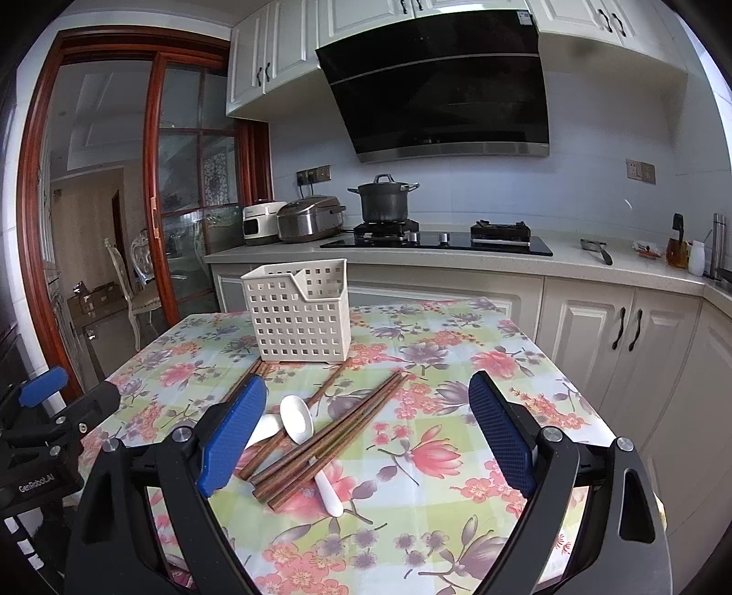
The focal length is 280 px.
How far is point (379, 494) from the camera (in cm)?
20.9
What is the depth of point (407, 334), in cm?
51.6
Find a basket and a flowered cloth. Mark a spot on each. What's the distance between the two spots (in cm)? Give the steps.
Basket: pixel (296, 302), depth ≈ 39.7 cm
Flowered cloth: pixel (433, 511), depth ≈ 18.6 cm
Gap in the image plane ≈ 23.7 cm
Depth gap = 39.7 − 18.6 = 21.1 cm
Distance = √(gap in the image plane² + depth gap²) = √(23.7² + 21.1²) = 31.7 cm
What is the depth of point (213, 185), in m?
1.466
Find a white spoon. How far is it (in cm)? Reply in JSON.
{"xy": [293, 410], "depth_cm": 29.9}
